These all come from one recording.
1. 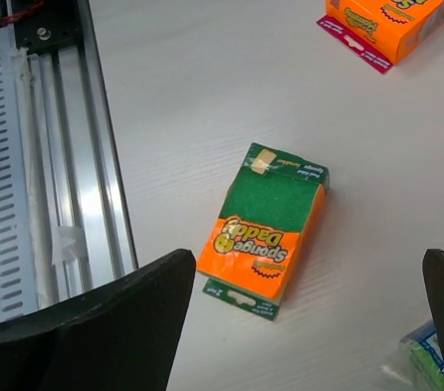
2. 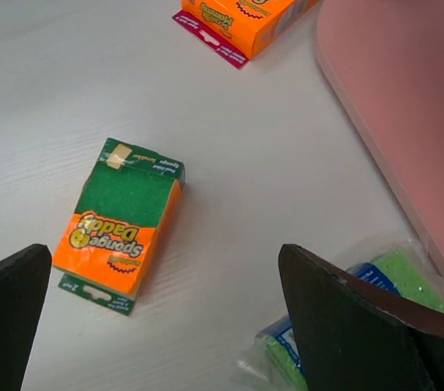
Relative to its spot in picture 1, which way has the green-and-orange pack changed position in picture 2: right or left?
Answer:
left
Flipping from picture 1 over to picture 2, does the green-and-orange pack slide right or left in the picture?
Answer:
left
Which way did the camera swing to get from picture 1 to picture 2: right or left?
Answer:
right
